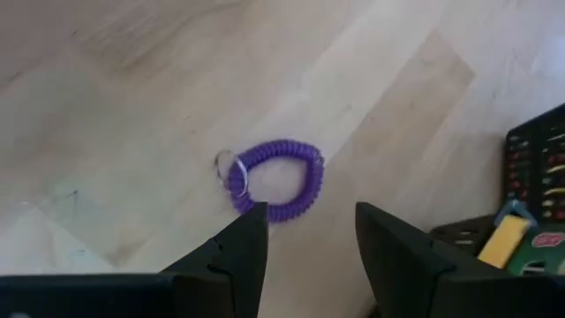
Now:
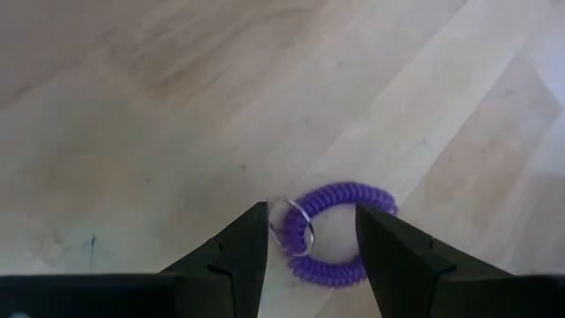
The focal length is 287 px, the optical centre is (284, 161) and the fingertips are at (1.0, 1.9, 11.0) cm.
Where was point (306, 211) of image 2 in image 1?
[246, 163]
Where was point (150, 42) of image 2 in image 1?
[113, 36]
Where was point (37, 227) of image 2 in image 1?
[32, 182]
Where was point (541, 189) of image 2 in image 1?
[457, 142]
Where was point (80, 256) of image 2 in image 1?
[67, 204]
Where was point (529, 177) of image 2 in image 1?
[446, 132]
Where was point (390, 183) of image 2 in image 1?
[320, 140]
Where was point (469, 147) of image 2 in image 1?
[391, 108]
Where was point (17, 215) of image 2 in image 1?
[14, 174]
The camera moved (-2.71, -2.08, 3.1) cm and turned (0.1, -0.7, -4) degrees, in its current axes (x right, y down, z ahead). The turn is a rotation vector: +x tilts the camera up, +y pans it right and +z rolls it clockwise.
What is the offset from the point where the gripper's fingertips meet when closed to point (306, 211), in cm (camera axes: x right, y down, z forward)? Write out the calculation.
In image 1: (246, 163)
Lens distortion: small
Without the rotation = (246, 163) rotated by (-0.1, 0.7, 4) degrees = (249, 161)
Shift in x = 249 - 306 = -57 px
Pixels from centre = 249 - 284 = -35 px
Depth = (focal length · move right - pixels from centre · move ahead) / shift = (287 · (-2.71) - (-35) · 3.1) / (-57) = (-777.77 - (-108.5)) / (-57) = -669.27 / (-57) = 11.7 cm
Right of the camera = (x - centre x) · depth / focal length = (306 - 284) · 11.7 / 287 = 0.9 cm
Down from the camera = (y - centre y) · depth / focal length = (211 - 161) · 11.7 / 287 = 2.0 cm
Offset = (right, down, depth) - fingertips = (0.9, 2.0, 11.7) - (1.0, 1.9, 11.0) = (-0.1, 0.1, 0.7) cm
Between the fingers? maybe
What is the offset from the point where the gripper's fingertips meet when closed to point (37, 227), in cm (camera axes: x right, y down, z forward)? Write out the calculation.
In image 1: (32, 182)
Lens distortion: small
Without the rotation = (32, 182) rotated by (-0.1, 0.7, 4) degrees = (37, 165)
Shift in y = 165 - 227 = -62 px
Pixels from centre = 165 - 161 = 4 px
Depth = (focal length · move down - pixels from centre · move ahead) / shift = (287 · (-2.08) - 4 · 3.1) / (-62) = (-596.96 - 12.4) / (-62) = -609.36 / (-62) = 9.8 cm
Right of the camera ≈ -8.6 cm
Down from the camera ≈ 2.3 cm
Offset = (right, down, depth) - fingertips = (-8.6, 2.3, 9.8) - (1.0, 1.9, 11.0) = (-9.6, 0.4, -1.2) cm
Between the fingers? no
